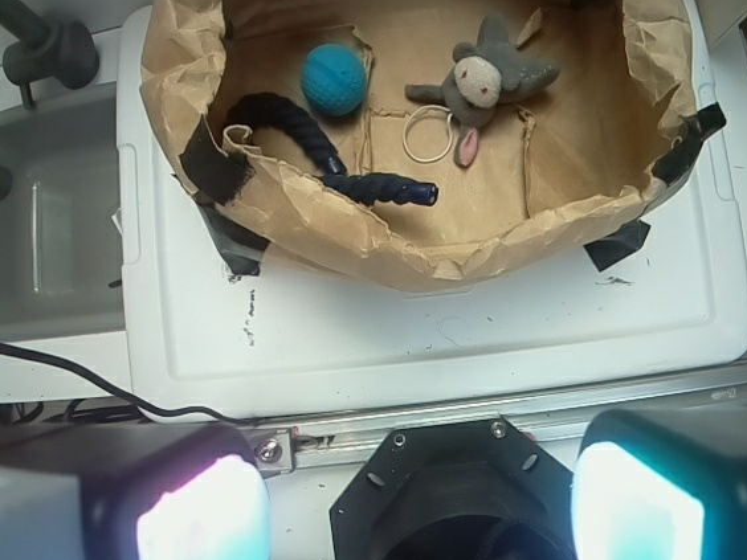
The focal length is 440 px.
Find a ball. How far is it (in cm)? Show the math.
Position in the image: (334, 80)
Edges: (333, 44), (333, 115)
Span in the image = 115 - 44 = 71 px
True span ≈ 4.1 cm
Distance = focal length * true span / span in the image = 440 * 4.1 / 71 = 25.4 cm
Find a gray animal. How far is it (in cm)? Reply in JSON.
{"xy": [490, 76], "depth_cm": 24.6}
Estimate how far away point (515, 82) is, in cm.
24.6
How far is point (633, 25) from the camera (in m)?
0.19
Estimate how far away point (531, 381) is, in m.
0.27
